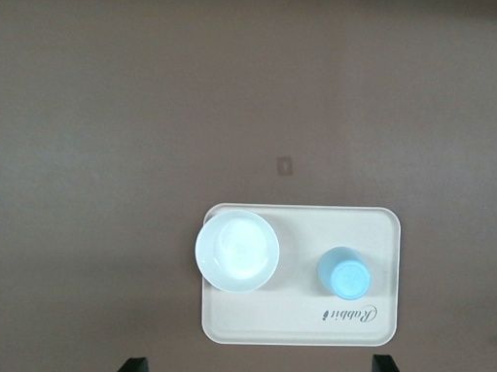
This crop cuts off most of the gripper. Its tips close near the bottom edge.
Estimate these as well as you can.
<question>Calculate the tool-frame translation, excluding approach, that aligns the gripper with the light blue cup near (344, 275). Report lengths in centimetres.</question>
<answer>Right 8.9 cm, then down 4.2 cm</answer>
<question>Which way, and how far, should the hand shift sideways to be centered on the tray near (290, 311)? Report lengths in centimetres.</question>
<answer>Right 1.6 cm</answer>
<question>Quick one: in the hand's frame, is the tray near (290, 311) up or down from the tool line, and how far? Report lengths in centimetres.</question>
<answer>Down 11.8 cm</answer>
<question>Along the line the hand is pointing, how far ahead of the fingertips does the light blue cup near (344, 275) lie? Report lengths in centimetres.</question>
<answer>34.6 cm</answer>
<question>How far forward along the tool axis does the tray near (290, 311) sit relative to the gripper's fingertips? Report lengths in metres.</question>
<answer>0.423 m</answer>
